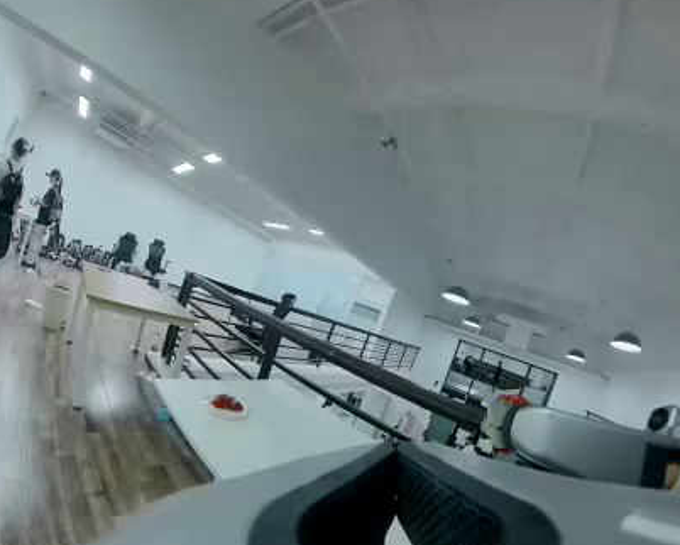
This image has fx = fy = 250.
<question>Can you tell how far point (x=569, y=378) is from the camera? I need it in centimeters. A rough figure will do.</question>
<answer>Somewhere near 503cm.</answer>
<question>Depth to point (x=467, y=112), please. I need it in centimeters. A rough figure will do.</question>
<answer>262cm.</answer>
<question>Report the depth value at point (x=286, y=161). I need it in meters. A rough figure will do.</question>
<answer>Estimated at 3.02m.</answer>
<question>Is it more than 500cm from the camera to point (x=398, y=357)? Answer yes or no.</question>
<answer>Yes</answer>
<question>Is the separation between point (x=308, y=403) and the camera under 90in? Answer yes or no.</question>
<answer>Yes</answer>
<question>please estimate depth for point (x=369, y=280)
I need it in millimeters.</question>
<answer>The camera is 6663mm from point (x=369, y=280).</answer>
